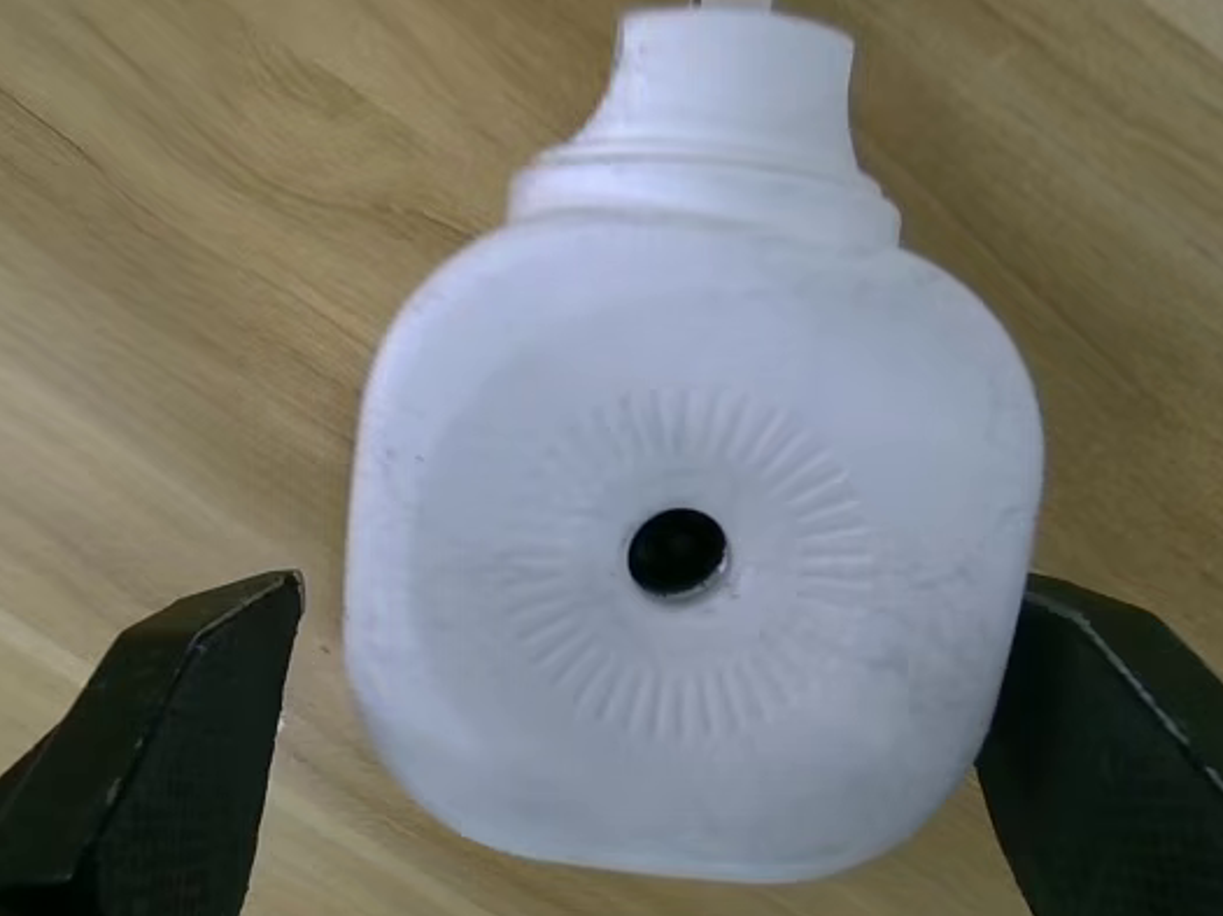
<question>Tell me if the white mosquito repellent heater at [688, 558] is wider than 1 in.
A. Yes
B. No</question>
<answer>A</answer>
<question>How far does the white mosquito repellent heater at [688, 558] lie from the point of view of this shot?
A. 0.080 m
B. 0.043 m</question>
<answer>A</answer>
